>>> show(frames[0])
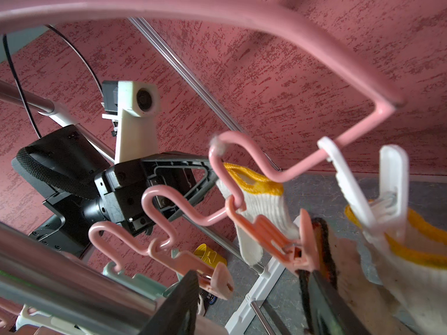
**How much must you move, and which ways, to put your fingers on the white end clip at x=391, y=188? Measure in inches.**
right: 2.8, up: 1.4 and forward: 1.0

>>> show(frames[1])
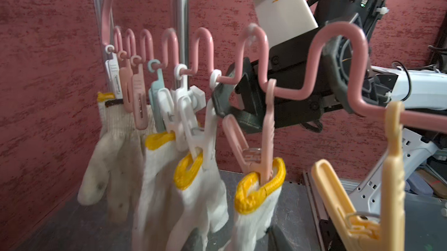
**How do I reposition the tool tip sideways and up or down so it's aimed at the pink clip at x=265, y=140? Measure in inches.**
right: 0.7 and up: 0.9

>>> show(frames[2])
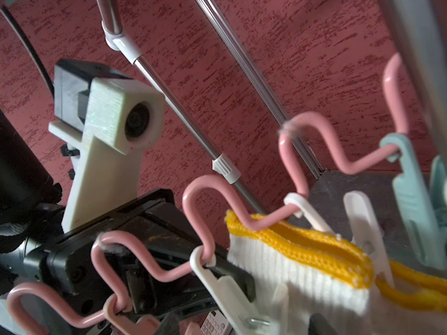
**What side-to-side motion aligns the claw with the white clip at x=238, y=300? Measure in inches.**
left: 0.1

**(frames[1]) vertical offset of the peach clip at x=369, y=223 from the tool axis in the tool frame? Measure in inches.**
up: 0.5

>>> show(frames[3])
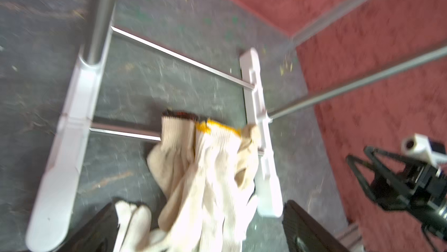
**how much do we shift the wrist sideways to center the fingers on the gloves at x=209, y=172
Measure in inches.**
right: 0.6

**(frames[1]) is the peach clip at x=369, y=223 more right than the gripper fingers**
Yes

